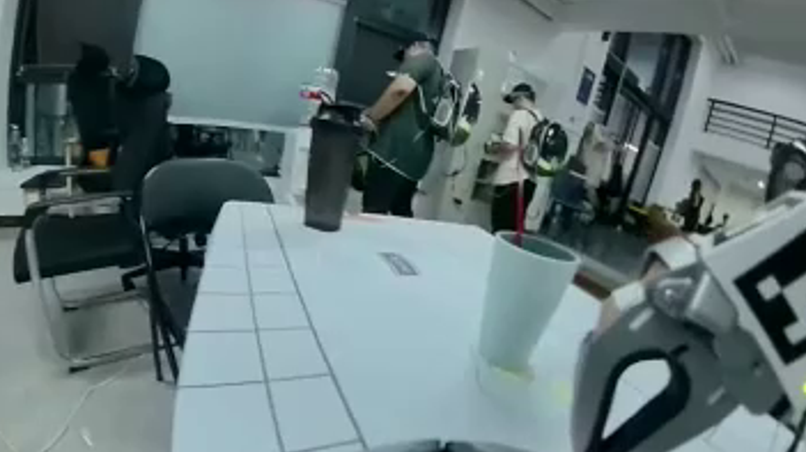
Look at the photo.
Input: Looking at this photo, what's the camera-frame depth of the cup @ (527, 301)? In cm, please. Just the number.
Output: 31.4
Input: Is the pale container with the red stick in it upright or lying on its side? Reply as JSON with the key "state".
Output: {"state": "upright"}
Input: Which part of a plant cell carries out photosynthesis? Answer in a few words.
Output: The chloroplast
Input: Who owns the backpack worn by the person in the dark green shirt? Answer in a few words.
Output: The photo can't show that.
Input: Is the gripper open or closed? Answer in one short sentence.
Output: I can't tell for sure, because only part of the gripper is in view.
